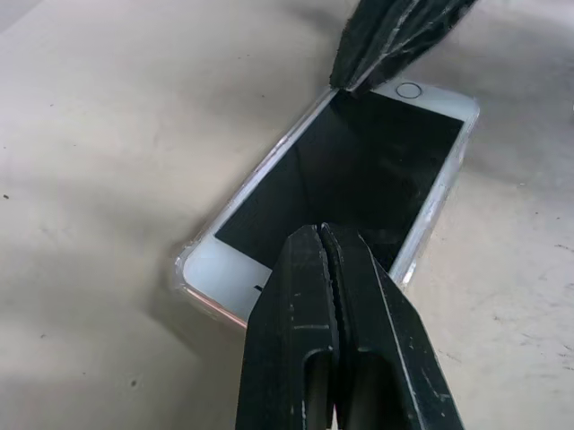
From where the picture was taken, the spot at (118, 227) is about 11.0 cm away.
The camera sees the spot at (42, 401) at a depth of 8.5 cm.
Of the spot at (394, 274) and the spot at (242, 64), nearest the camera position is the spot at (394, 274).
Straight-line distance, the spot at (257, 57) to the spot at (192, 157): 6.3 cm.
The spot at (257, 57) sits 15.9 cm from the camera.
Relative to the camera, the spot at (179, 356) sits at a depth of 9.4 cm.
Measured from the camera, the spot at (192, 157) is 12.7 cm away.
